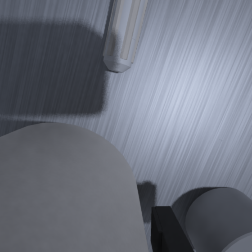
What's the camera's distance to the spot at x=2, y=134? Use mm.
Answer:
~92 mm.
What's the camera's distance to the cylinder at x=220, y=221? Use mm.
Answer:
~83 mm.
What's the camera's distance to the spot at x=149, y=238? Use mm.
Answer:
~108 mm.
